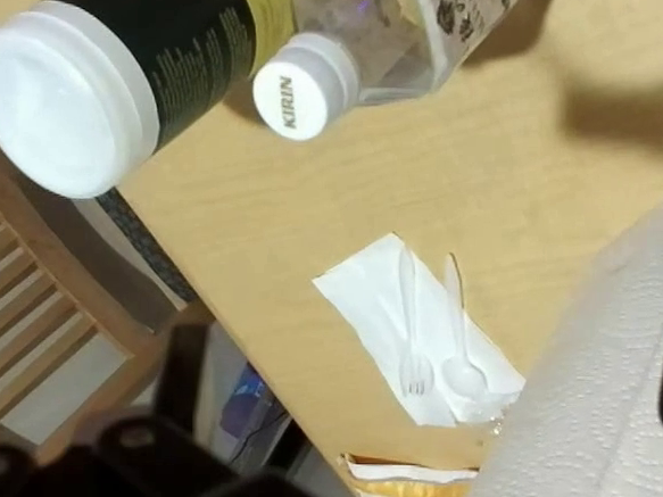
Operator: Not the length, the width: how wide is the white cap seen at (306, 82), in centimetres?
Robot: Looks like 3.6 centimetres.
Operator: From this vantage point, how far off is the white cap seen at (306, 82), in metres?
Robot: Approximately 0.272 metres.
